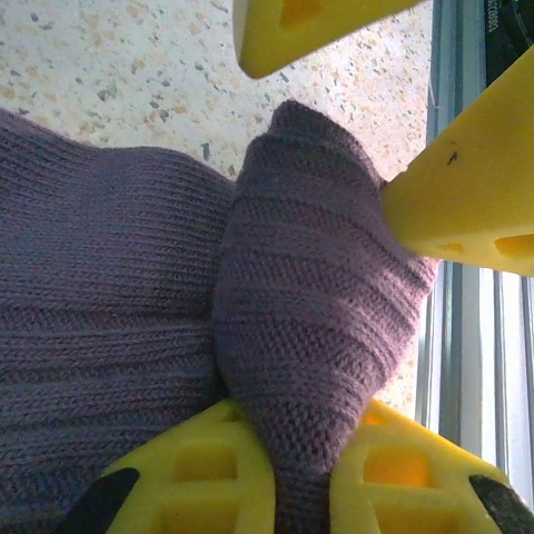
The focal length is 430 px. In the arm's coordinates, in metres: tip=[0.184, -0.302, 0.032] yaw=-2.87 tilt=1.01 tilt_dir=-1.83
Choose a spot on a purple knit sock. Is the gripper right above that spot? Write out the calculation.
Purple knit sock: pixel (319, 294)
Going straight down, the gripper lands at: (246, 424)
Error right in the image ≈ -0.015 m, after correcting for the viewing angle (in raw pixels, the point is right of the landing spot)
Error up in the image ≈ 0.022 m
Image right, in the arm's axes = (cos(yaw), sin(yaw)) = (cos(-2.87), sin(-2.87)) = (-0.963, -0.268)
Image up, in the arm's axes = (-sin(yaw), cos(yaw)) = (0.268, -0.963)
Move = error right × image right + error up × image up = -0.015 × (-0.963, -0.268) + 0.022 × (0.268, -0.963) = (0.020, -0.017) m
Target = tip + move = (0.184, -0.302) + (0.020, -0.017) = (0.204, -0.319) m
Distance to move = √(0.020² + (-0.017)²) = 0.026 m
Lined up (within 0.02 m)? 0.026 ≥ 0.02, so no
